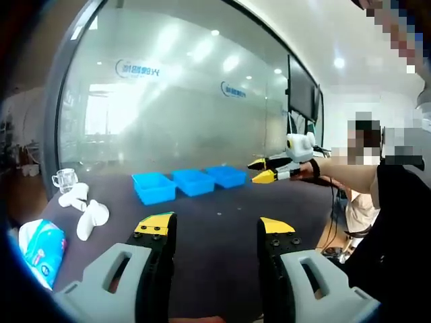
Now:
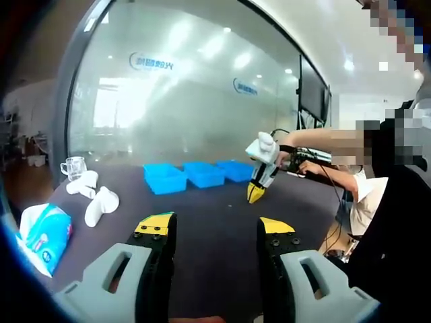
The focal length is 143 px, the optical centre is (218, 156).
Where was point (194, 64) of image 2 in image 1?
[182, 69]
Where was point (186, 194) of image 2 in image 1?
[176, 203]
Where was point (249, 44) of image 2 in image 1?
[237, 46]
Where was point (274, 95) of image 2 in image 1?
[263, 96]
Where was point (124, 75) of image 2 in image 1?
[111, 83]
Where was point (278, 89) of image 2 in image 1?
[267, 91]
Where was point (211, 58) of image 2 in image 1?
[200, 62]
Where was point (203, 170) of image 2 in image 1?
[193, 177]
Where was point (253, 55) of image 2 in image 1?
[242, 57]
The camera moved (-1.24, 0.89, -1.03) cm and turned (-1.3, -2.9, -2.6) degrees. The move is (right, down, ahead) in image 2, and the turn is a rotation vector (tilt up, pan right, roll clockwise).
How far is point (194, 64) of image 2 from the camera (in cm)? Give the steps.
In image 1: (182, 69)
Lens distortion: too large to triangulate
Estimated depth ≈ 67.1 cm
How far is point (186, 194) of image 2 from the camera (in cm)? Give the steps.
In image 1: (176, 203)
Lens distortion: small
With the camera's turn undone = (176, 203) rotated by (1.3, 2.9, 2.6) degrees = (182, 197)
Disparity in x = 182 - 186 = -4 px, too small to triangulate
Estimated depth ≈ 42.8 cm
